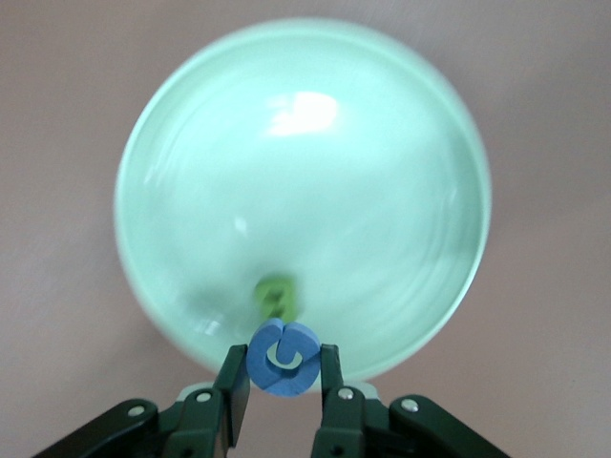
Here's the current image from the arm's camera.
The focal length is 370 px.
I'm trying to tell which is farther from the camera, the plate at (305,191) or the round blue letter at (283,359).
Measured from the camera, the farther of the plate at (305,191) and the round blue letter at (283,359) is the plate.

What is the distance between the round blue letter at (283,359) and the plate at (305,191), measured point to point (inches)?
The 3D distance between the round blue letter at (283,359) and the plate at (305,191) comes to 3.9 inches.

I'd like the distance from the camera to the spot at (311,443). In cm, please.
From the viewpoint of this photo, the spot at (311,443) is 26.6 centimetres away.

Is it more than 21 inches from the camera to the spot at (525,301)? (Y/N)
N.

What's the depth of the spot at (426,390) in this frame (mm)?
The spot at (426,390) lies at roughly 255 millimetres from the camera.

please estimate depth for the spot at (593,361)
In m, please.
The camera is separated from the spot at (593,361) by 0.249 metres.

